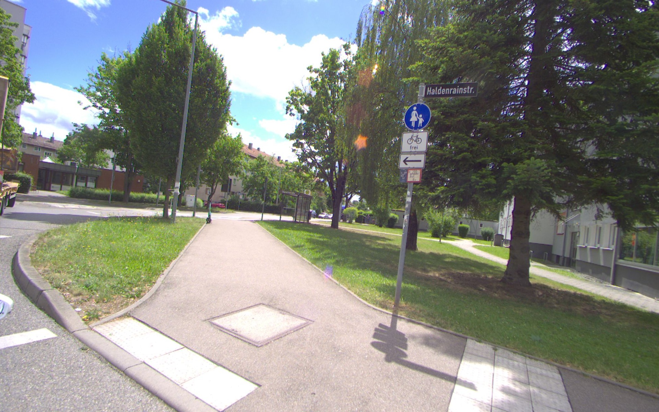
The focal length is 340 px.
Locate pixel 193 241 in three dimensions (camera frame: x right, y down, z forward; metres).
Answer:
(-4.02, 0.73, 9.91)

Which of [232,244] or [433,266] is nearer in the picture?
[232,244]

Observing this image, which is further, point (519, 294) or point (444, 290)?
point (519, 294)

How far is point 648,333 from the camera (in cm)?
575

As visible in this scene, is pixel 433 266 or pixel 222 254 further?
pixel 433 266

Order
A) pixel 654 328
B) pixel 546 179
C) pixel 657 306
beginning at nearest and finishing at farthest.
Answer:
pixel 546 179 < pixel 654 328 < pixel 657 306

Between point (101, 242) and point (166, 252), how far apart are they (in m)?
1.46

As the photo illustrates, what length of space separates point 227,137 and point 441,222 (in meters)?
29.6

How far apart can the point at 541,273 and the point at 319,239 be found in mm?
9846

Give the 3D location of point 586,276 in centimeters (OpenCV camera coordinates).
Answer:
(1180, 274, 1566)

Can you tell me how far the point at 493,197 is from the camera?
6492 mm

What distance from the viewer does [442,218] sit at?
122 feet

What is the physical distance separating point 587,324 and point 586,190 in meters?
2.97

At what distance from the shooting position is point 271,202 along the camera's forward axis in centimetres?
7254

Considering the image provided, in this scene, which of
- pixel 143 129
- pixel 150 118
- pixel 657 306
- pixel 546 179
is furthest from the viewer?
pixel 143 129

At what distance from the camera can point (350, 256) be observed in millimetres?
10625

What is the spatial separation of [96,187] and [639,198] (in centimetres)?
5218

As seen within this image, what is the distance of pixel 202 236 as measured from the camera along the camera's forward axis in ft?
37.3

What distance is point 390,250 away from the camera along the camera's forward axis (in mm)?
16377

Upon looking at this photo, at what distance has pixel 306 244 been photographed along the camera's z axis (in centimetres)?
1197

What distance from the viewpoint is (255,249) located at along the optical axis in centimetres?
968

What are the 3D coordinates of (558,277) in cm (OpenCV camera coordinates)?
(925, 244, 1374)

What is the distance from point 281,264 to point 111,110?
3252 centimetres
